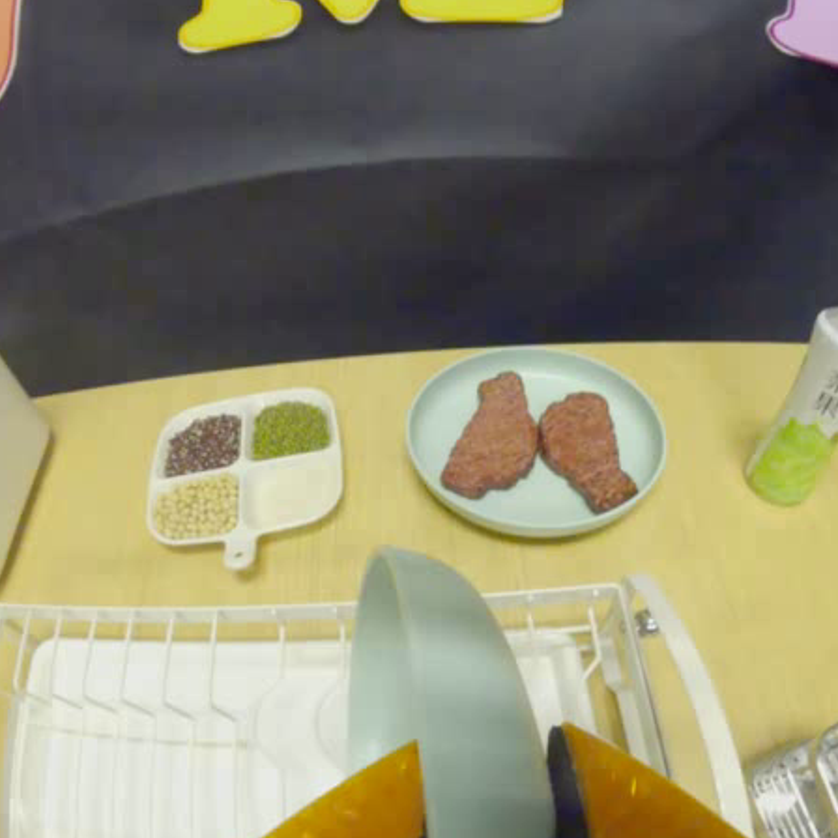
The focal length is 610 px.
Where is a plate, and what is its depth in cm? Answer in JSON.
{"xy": [532, 509], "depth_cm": 44.5}
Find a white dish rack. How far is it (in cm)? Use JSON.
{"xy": [150, 730], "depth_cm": 29.1}
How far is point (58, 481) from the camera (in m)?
0.442
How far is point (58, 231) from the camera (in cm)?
42.5
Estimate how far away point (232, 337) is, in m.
0.611
